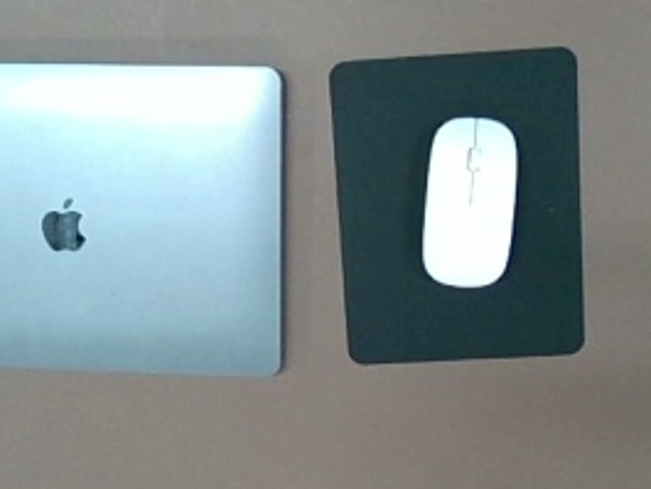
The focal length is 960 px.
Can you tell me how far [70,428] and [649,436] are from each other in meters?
0.416

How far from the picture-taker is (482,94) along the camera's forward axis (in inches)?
25.04

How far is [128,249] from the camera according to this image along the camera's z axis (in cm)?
66.3

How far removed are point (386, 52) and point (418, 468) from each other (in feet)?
0.955

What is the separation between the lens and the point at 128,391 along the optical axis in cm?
68.7

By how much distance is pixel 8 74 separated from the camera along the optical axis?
656 millimetres

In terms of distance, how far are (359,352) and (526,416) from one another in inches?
4.98

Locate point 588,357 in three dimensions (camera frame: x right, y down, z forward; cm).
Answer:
(18.4, 7.9, 65.4)

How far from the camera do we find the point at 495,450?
66.9 cm

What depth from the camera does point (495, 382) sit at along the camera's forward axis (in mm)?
662

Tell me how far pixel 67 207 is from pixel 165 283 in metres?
0.085

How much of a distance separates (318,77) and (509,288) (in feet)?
0.636

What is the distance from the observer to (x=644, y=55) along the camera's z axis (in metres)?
0.623

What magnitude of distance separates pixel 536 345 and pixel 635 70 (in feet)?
0.645

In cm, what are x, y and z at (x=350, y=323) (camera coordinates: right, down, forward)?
(1.8, 5.5, 66.6)

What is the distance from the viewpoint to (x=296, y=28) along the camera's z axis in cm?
64.2

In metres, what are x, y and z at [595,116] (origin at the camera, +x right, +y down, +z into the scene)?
(0.181, -0.085, 0.631)

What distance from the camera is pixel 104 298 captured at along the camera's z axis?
2.199 feet
